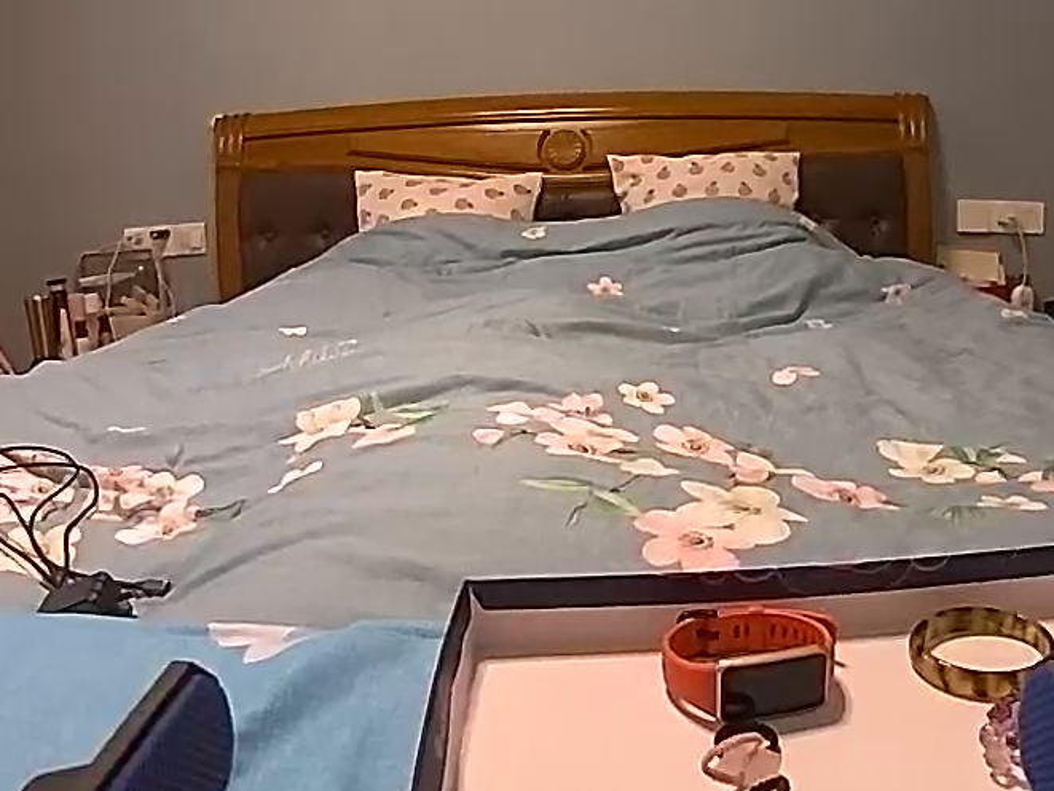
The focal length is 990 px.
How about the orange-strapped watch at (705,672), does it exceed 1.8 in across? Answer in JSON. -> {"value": true}
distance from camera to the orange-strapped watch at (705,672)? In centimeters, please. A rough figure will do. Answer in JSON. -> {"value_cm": 34}
